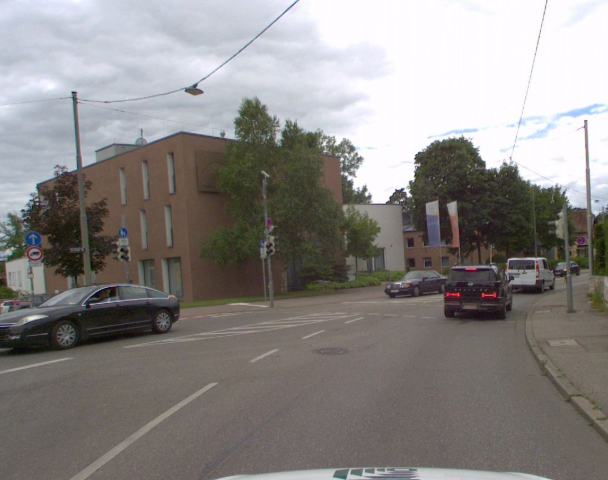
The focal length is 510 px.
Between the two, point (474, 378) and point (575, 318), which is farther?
point (575, 318)

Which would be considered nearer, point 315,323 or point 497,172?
point 315,323

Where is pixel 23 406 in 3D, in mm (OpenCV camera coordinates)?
(-3362, 2019, 6630)

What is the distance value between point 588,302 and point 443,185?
3113cm

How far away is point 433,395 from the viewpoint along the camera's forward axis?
621 centimetres

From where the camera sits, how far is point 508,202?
49447mm

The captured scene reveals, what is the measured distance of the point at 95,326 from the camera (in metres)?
13.1

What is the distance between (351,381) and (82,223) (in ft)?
84.6

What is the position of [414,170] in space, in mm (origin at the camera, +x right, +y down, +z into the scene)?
(10867, -6606, 49085)

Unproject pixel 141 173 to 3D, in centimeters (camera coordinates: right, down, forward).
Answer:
(-1024, -417, 3520)

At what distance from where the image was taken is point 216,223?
3297 cm

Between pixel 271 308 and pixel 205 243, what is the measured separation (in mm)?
8664

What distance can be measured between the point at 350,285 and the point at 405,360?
28.1 metres

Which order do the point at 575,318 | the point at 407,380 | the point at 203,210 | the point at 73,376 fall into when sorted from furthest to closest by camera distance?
the point at 203,210
the point at 575,318
the point at 73,376
the point at 407,380

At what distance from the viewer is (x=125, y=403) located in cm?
651

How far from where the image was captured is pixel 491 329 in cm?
1287

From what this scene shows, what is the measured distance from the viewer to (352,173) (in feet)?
234

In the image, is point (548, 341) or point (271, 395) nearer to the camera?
point (271, 395)

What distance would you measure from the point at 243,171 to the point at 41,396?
2331cm

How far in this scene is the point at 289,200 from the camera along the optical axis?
95.6 ft

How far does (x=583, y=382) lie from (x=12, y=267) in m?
81.8

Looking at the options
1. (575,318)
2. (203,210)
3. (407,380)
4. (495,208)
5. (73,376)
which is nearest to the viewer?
(407,380)

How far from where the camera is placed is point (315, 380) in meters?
7.45
